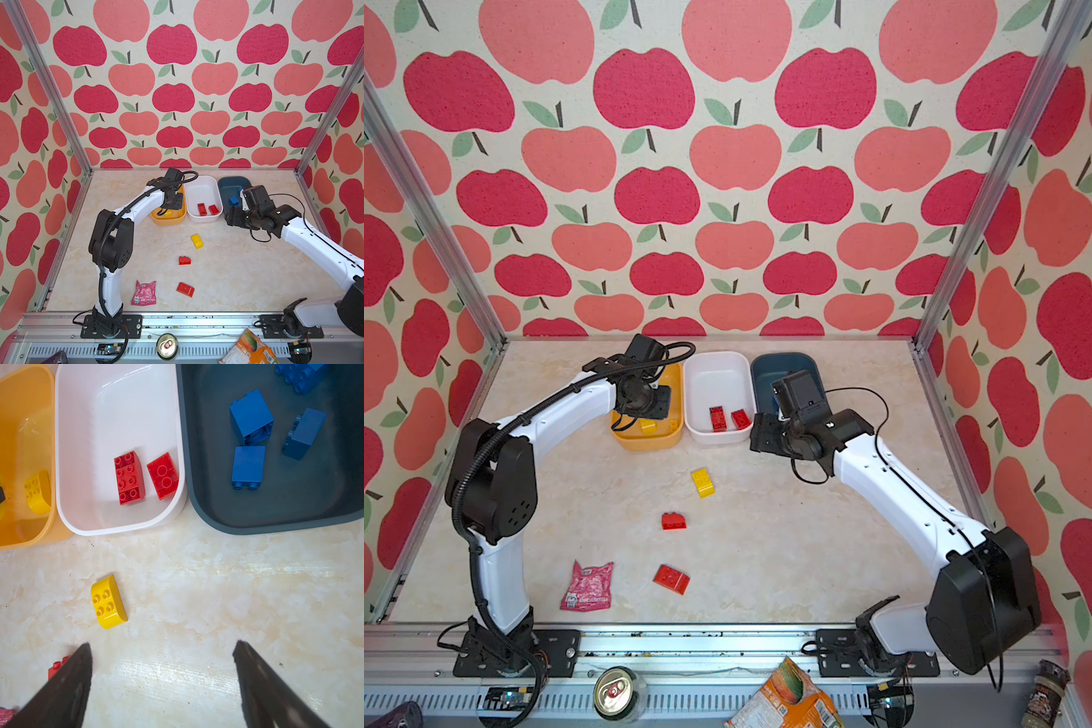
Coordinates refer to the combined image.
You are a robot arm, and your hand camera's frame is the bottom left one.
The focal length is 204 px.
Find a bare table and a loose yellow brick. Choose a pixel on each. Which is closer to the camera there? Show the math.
Bare table: pixel (311, 600), depth ≈ 21.3 cm
Loose yellow brick: pixel (109, 601), depth ≈ 26.9 cm
Compare the depths: 21.3 < 26.9
Closer: bare table
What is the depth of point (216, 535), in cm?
25.0
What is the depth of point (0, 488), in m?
0.226
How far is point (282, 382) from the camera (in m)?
0.238
